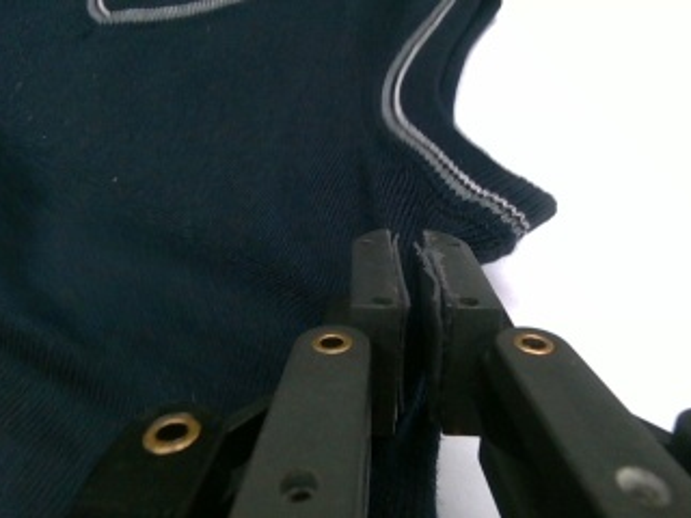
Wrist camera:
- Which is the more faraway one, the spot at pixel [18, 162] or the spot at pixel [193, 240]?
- The spot at pixel [18, 162].
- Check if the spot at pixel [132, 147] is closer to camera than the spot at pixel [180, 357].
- No.
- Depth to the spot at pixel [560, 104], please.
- 21.9 centimeters.
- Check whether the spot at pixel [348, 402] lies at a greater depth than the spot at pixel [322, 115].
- No.
